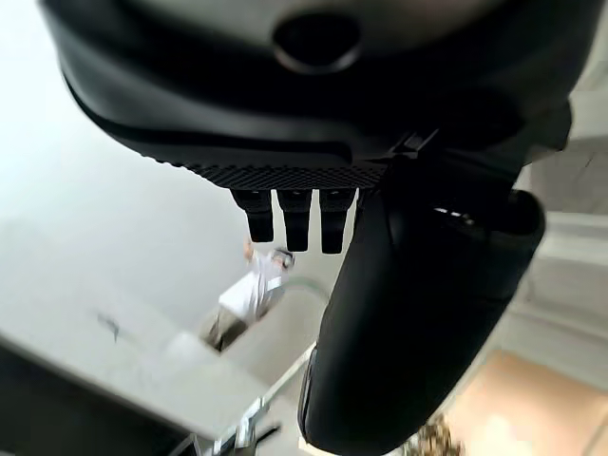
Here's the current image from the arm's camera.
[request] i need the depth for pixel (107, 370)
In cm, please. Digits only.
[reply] 70.0
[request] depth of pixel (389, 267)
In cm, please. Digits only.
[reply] 6.5
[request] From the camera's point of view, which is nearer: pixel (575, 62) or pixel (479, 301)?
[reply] pixel (575, 62)
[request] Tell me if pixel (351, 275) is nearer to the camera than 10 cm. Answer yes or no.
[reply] yes
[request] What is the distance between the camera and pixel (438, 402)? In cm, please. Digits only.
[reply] 8.0
